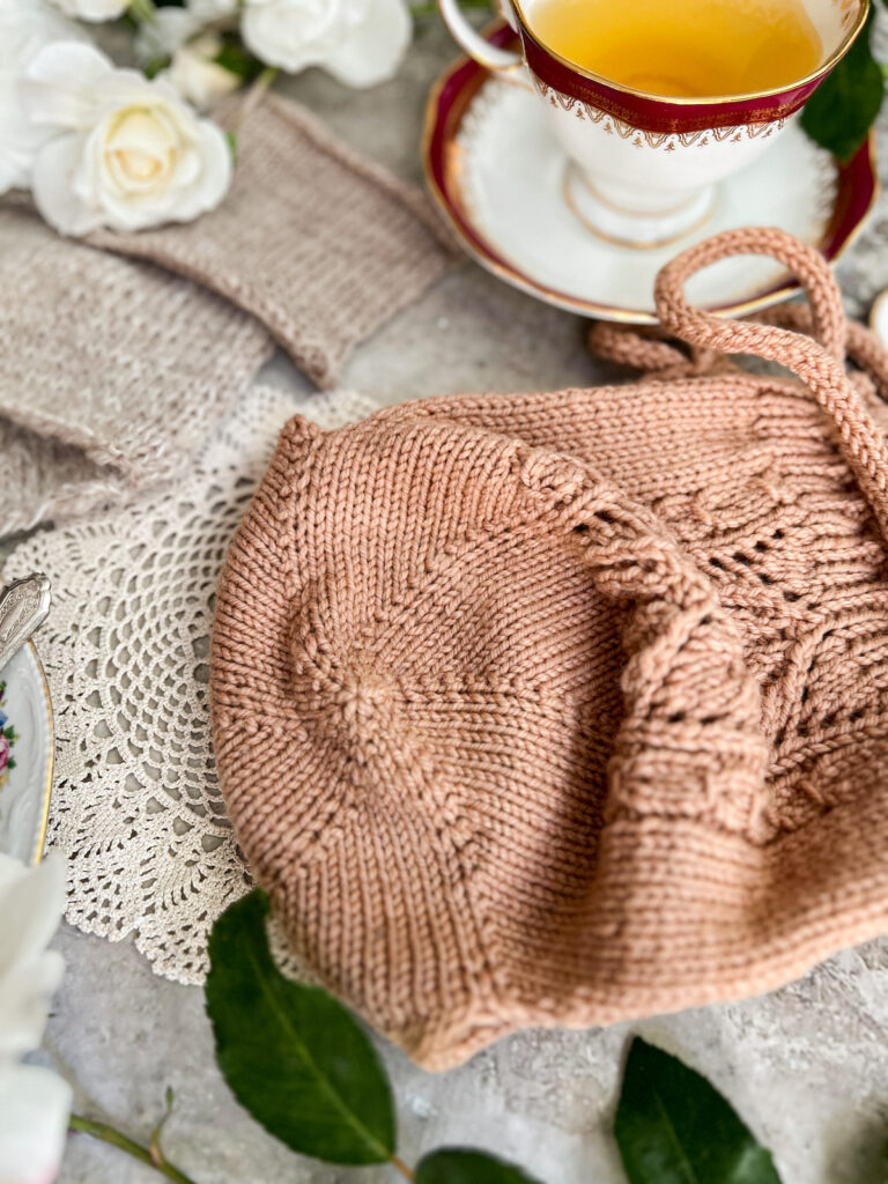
Of the two, the spot at (350,577) and the spot at (49,437), which is closest to the camera?
Answer:
spot at (350,577)
Roughly how far is the spot at (49,437) from the green leaf located at (293,1048) in the actual scene? (Unit: centimetres) No need to be exact. Just the number.
Answer:
20
I want to know how far the green leaf located at (293,1048) is from the camera. (Unit: centimetres) No need to be exact. Just the number.
Answer:
33
